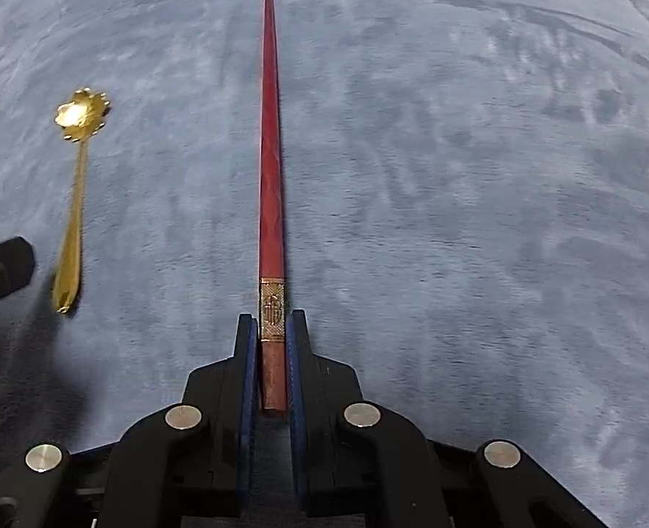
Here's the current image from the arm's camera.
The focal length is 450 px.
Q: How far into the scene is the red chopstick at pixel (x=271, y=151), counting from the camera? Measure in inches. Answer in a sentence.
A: The range from the camera to the red chopstick at pixel (x=271, y=151) is 6.7 inches.
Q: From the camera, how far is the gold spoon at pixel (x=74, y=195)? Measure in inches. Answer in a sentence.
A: Along the camera's viewing axis, the gold spoon at pixel (x=74, y=195) is 7.1 inches out.
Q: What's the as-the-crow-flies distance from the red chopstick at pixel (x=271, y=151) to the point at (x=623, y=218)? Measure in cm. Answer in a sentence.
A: From the red chopstick at pixel (x=271, y=151) to the point at (x=623, y=218) it is 14.4 centimetres.
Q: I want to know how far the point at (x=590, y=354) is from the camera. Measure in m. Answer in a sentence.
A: The distance from the camera to the point at (x=590, y=354) is 0.130 metres.
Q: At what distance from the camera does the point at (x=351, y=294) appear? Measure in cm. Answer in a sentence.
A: The estimated depth of the point at (x=351, y=294) from the camera is 14.9 centimetres.
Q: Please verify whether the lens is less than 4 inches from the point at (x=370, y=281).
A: No.
